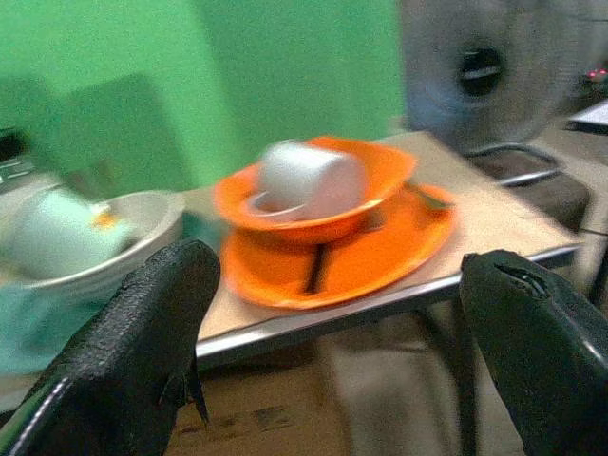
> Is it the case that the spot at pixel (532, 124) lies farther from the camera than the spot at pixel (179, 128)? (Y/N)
Y
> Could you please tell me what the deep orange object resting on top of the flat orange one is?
It is an orange bowl.
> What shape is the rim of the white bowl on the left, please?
Round
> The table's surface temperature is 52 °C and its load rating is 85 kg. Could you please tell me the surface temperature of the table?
The table's surface temperature is 52 °C.
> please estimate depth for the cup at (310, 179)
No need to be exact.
~34cm
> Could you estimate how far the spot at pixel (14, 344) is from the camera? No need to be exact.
~33cm
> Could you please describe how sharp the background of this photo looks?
Blurry and out of focus
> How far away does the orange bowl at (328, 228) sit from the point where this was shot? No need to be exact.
~34cm
